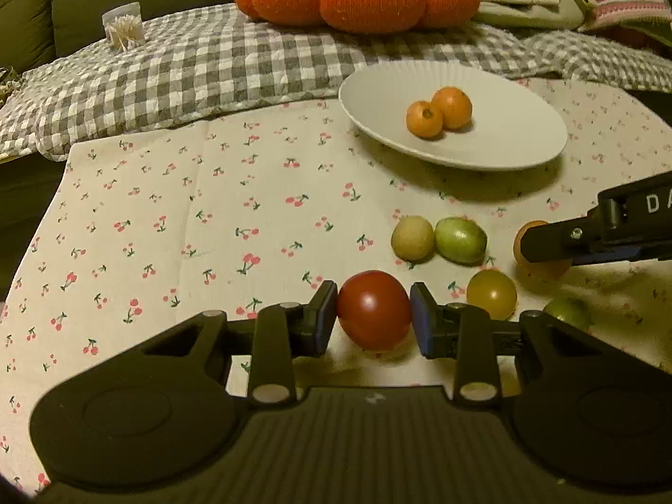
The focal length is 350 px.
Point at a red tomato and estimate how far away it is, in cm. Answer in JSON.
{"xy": [372, 301], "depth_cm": 13.7}
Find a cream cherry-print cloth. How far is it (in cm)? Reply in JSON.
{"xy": [232, 214], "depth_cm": 24.8}
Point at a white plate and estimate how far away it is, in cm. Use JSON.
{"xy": [516, 130], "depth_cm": 31.9}
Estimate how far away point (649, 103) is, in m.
0.528
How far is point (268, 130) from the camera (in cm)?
34.0
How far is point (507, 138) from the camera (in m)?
0.316
